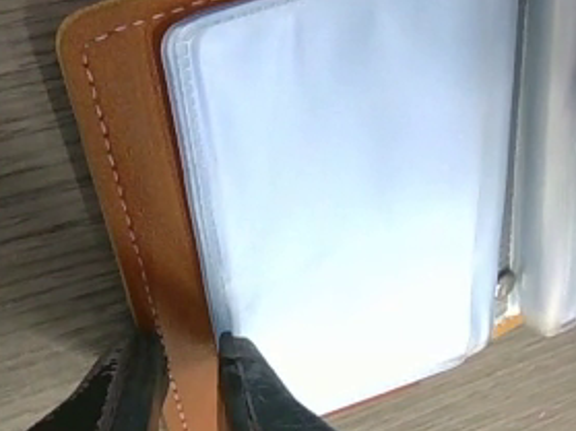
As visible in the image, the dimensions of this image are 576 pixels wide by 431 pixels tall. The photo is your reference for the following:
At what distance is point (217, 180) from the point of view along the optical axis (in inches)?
5.09

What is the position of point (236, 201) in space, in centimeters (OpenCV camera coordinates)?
(-0.9, -0.2, 13.3)

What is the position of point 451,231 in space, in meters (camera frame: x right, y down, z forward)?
(0.031, 0.003, 0.161)

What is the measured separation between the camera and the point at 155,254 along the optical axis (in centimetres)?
13.4

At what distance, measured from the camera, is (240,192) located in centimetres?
13.2

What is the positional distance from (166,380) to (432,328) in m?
0.06

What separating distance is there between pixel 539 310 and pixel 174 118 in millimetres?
99

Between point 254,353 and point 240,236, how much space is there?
0.068ft

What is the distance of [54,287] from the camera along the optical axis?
0.13m

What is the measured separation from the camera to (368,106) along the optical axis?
137 mm

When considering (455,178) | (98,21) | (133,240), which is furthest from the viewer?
(455,178)

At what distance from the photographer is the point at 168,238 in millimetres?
133

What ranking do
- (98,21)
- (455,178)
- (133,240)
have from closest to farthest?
(98,21), (133,240), (455,178)

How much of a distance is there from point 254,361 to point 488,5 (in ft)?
0.23

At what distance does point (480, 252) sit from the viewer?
0.550ft

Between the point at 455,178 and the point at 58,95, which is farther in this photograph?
the point at 455,178

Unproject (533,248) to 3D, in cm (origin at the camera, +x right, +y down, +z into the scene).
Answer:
(5.0, 0.7, 17.3)

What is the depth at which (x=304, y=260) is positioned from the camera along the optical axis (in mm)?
146

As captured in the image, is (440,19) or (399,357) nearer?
(440,19)

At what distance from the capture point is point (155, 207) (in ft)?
0.42

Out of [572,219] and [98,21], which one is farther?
[572,219]

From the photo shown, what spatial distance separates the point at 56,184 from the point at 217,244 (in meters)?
0.03

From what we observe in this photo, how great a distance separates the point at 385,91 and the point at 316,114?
0.01m
